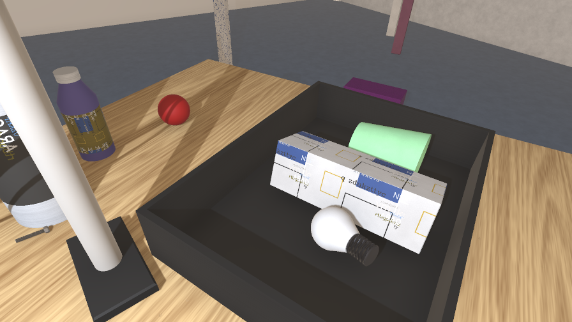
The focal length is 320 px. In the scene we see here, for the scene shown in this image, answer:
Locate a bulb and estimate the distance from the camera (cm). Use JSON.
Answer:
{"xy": [341, 235], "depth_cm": 35.2}

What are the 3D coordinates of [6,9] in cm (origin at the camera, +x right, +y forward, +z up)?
(-17.5, 20.1, 9.5)

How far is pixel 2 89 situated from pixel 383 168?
1.203 ft

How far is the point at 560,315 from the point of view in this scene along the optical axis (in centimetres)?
33.3

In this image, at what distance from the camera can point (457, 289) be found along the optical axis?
0.891 ft

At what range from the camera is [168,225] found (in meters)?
0.32

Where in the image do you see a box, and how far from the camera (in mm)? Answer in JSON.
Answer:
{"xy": [359, 188], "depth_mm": 379}

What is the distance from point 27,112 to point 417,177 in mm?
385

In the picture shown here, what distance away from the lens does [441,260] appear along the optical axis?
1.243 ft

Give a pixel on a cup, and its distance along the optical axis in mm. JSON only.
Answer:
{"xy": [391, 144], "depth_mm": 438}

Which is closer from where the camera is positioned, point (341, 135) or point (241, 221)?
point (241, 221)

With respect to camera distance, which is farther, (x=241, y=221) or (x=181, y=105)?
(x=181, y=105)

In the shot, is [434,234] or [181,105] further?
[181,105]

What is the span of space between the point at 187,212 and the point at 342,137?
311 mm

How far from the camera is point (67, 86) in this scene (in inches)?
17.52

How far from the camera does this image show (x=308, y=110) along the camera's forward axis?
59.1 centimetres

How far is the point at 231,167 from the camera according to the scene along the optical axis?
1.444 feet

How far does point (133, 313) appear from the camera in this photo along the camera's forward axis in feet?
1.06

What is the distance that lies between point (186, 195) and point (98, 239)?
0.10 metres

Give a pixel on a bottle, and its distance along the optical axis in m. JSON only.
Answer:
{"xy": [83, 115], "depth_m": 0.465}

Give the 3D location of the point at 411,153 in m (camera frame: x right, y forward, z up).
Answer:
(0.166, 0.423, 0.011)
